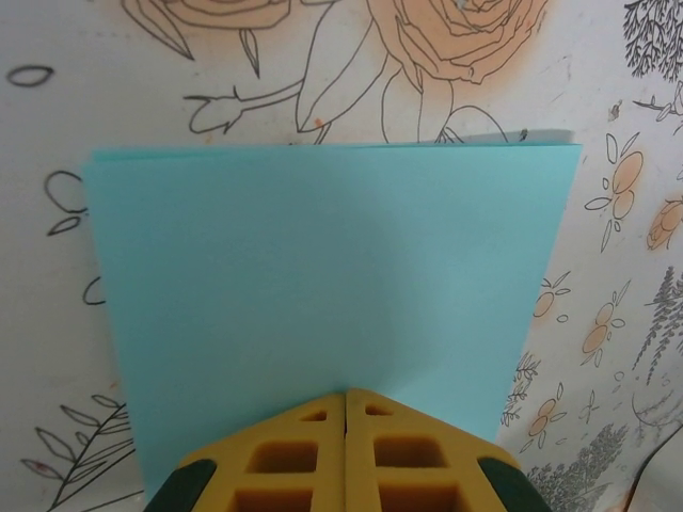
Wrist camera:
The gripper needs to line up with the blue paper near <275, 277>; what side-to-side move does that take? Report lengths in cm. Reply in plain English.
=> The sideways correction needed to align the end effector with the blue paper near <275, 277> is 1.2 centimetres left.
